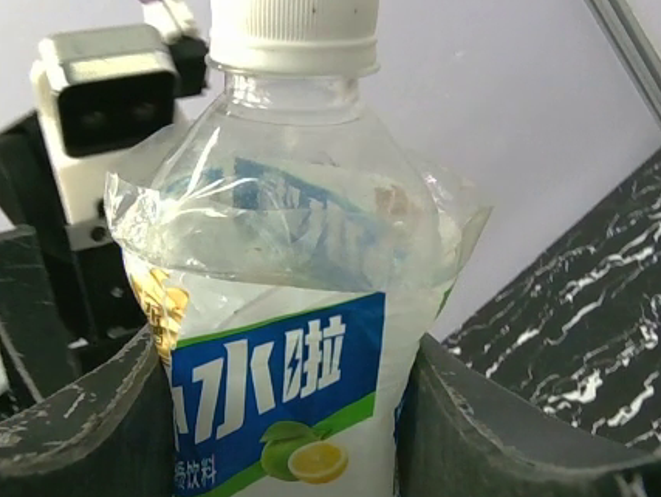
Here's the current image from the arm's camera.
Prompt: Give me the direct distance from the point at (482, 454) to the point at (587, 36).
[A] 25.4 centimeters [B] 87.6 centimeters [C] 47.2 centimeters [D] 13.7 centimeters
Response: [B] 87.6 centimeters

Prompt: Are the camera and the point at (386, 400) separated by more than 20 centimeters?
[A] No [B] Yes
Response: [A] No

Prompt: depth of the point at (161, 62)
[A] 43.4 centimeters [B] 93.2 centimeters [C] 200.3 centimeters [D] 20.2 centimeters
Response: [D] 20.2 centimeters

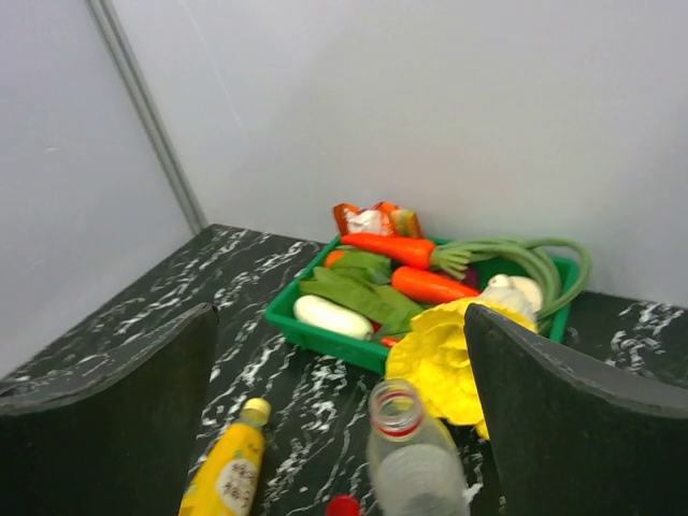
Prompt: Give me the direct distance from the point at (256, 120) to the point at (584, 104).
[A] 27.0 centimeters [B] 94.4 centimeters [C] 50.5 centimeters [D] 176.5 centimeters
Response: [C] 50.5 centimeters

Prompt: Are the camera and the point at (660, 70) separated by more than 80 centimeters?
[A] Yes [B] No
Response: [B] No

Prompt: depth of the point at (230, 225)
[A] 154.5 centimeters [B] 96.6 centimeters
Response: [B] 96.6 centimeters

